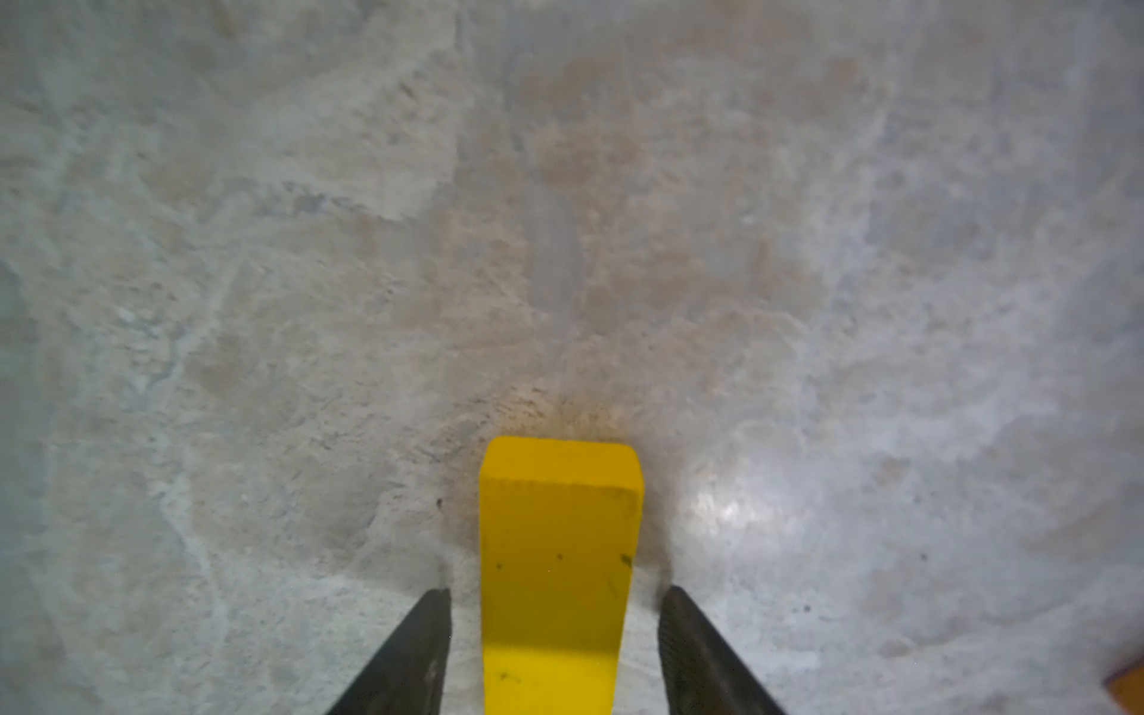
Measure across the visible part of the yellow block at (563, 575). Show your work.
Physical span: about 2.7 cm
Edges: (481, 575), (630, 575)
Apparent span = 630 - 481 = 149 px
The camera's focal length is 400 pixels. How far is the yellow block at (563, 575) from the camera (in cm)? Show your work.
Depth = focal length * physical span / apparent span = 400 * 2.7 / 149 = 7.2 cm
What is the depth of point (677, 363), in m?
0.074
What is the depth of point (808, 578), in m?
0.089
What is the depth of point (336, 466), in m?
0.085
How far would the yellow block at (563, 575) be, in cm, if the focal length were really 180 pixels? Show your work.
Depth = focal length * physical span / apparent span = 180 * 2.7 / 149 = 3.3 cm
